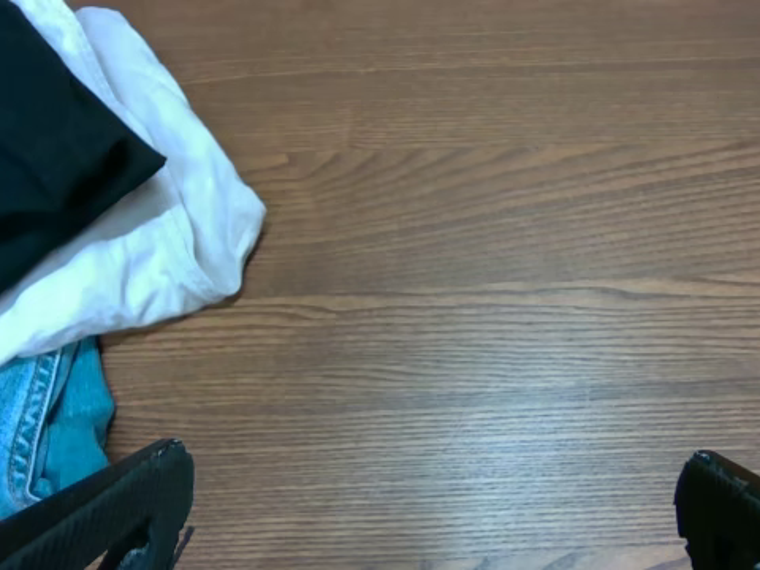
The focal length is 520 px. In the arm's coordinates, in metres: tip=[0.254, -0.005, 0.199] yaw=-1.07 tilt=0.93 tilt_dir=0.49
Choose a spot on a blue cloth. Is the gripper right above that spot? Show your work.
Blue cloth: at (19, 418)
Going straight down, the gripper lands at: (426, 523)
Error right in the picture ≈ -0.219 m
Error up in the picture ≈ 0.045 m
Picture right, in the arm's axes = (cos(yaw), sin(yaw)) = (cos(-1.07), sin(-1.07)) = (0.480, -0.877)
Picture up, in the arm's axes = (-sin(yaw), cos(yaw)) = (0.877, 0.480)
Move = error right · picture right + error up · picture up = -0.219 · (0.480, -0.877) + 0.045 · (0.877, 0.480) = (-0.066, 0.214) m
New position = tip + move = (0.254, -0.005) + (-0.066, 0.214) = (0.188, 0.209) m
Distance to move = √((-0.066)² + 0.214²) = 0.224 m
Lined up (within 0.02 m)? 0.224 ≥ 0.02, so no
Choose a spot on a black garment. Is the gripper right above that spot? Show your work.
Black garment: at (41, 159)
Going straight down, the gripper lands at: (426, 523)
Error right in the picture ≈ -0.189 m
Error up in the picture ≈ 0.150 m
Picture right, in the arm's axes = (cos(yaw), sin(yaw)) = (cos(-1.07), sin(-1.07)) = (0.480, -0.877)
Picture up, in the arm's axes = (-sin(yaw), cos(yaw)) = (0.877, 0.480)
Move = error right · picture right + error up · picture up = -0.189 · (0.480, -0.877) + 0.150 · (0.877, 0.480) = (0.041, 0.238) m
New position = tip + move = (0.254, -0.005) + (0.041, 0.238) = (0.295, 0.233) m
Distance to move = √(0.041² + 0.238²) = 0.242 m
Lined up (within 0.02 m)? 0.242 ≥ 0.02, so no
